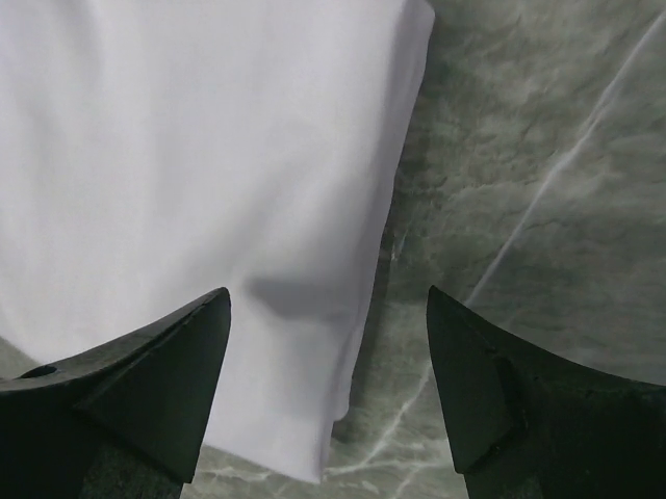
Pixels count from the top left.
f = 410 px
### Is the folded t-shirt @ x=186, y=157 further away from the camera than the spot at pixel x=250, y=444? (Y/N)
N.

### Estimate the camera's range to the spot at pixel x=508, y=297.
144 mm.

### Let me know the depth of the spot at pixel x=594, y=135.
119 mm.

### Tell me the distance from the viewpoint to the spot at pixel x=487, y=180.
134 mm.

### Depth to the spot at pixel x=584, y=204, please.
126 mm.

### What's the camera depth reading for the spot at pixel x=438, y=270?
151 mm.

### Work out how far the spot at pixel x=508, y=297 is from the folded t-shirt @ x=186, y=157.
127 mm.

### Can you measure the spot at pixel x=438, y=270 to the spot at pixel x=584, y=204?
52 mm.

